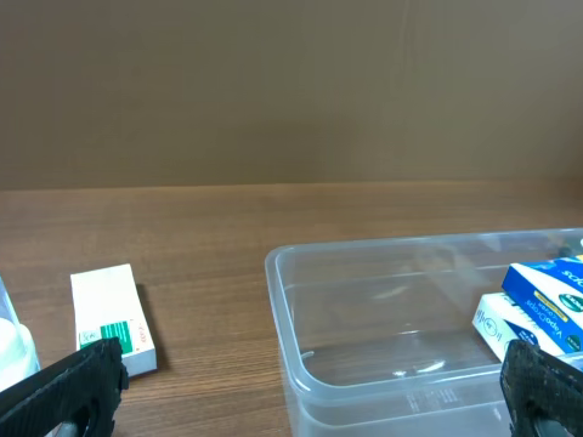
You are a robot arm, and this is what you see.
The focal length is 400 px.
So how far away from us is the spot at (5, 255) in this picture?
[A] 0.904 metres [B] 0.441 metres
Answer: B
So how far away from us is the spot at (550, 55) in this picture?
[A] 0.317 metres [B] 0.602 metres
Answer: B
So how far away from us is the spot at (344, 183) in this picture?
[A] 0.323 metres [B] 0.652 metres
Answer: B
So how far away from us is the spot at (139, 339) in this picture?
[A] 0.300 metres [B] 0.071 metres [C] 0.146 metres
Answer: A
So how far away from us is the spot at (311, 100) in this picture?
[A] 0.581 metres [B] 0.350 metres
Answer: A
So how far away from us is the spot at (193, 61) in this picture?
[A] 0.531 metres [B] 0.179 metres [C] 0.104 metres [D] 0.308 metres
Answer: A
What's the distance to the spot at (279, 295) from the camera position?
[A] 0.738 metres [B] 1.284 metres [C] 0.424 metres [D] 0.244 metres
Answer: D
